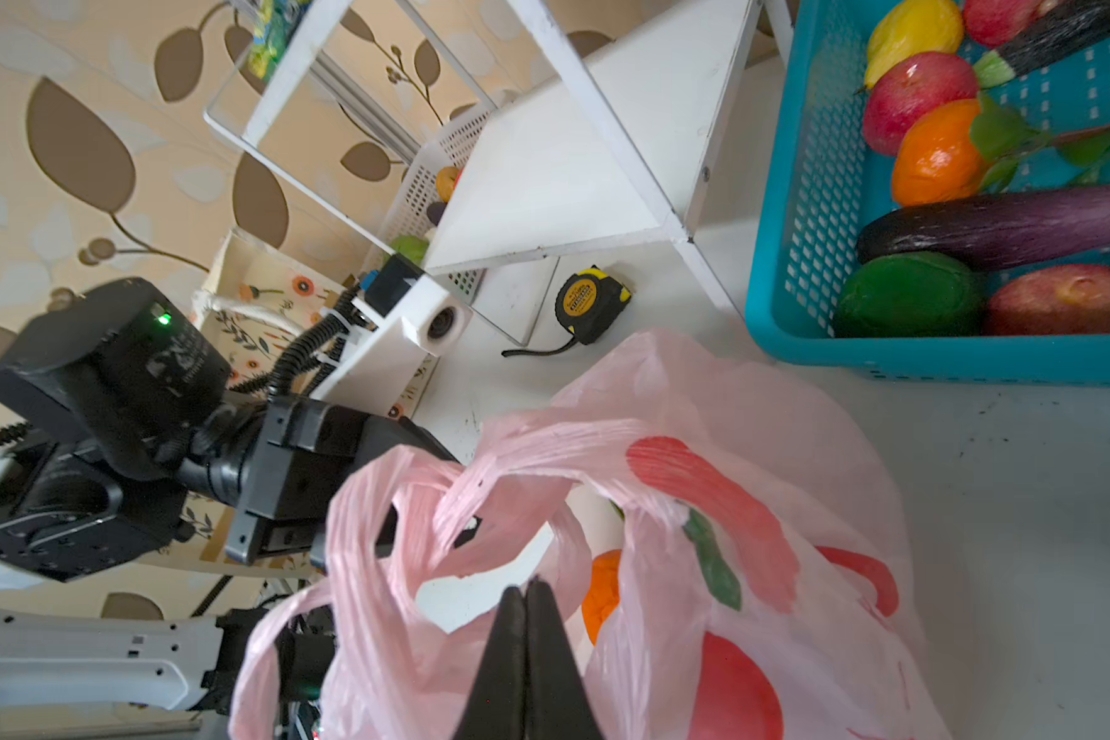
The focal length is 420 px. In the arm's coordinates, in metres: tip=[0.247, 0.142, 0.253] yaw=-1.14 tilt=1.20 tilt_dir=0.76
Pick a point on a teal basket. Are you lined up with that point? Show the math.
Teal basket: at (831, 179)
Spot straight below the gripper: (786, 653)
Error right in the image ≈ 0.125 m
Error up in the image ≈ 0.253 m
Image right, in the arm's axes = (cos(yaw), sin(yaw)) = (cos(-1.14), sin(-1.14)) = (0.418, -0.909)
Image up, in the arm's axes = (-sin(yaw), cos(yaw)) = (0.909, 0.418)
Move = error right × image right + error up × image up = 0.125 × (0.418, -0.909) + 0.253 × (0.909, 0.418) = (0.282, -0.008) m
Goal = tip + move = (0.247, 0.142) + (0.282, -0.008) = (0.529, 0.134) m
Distance to move = √(0.282² + (-0.008)²) = 0.282 m
Lined up (within 0.02 m)? 0.282 ≥ 0.02, so no
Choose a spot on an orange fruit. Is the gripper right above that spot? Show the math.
Orange fruit: at (940, 166)
Spot straight below the gripper: (786, 653)
Error right in the image ≈ 0.172 m
Error up in the image ≈ 0.224 m
Image right, in the arm's axes = (cos(yaw), sin(yaw)) = (cos(-1.14), sin(-1.14)) = (0.418, -0.909)
Image up, in the arm's axes = (-sin(yaw), cos(yaw)) = (0.909, 0.418)
Move = error right × image right + error up × image up = 0.172 × (0.418, -0.909) + 0.224 × (0.909, 0.418) = (0.276, -0.063) m
Goal = tip + move = (0.247, 0.142) + (0.276, -0.063) = (0.523, 0.079) m
Distance to move = √(0.276² + (-0.063)²) = 0.283 m
Lined up (within 0.02 m)? 0.283 ≥ 0.02, so no
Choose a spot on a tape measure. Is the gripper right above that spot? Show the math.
Tape measure: at (592, 297)
Spot straight below the gripper: (786, 653)
Error right in the image ≈ -0.079 m
Error up in the image ≈ 0.294 m
Image right, in the arm's axes = (cos(yaw), sin(yaw)) = (cos(-1.14), sin(-1.14)) = (0.418, -0.909)
Image up, in the arm's axes = (-sin(yaw), cos(yaw)) = (0.909, 0.418)
Move = error right × image right + error up × image up = -0.079 × (0.418, -0.909) + 0.294 × (0.909, 0.418) = (0.234, 0.195) m
Goal = tip + move = (0.247, 0.142) + (0.234, 0.195) = (0.481, 0.337) m
Distance to move = √(0.234² + 0.195²) = 0.305 m
Lined up (within 0.02 m)? 0.305 ≥ 0.02, so no
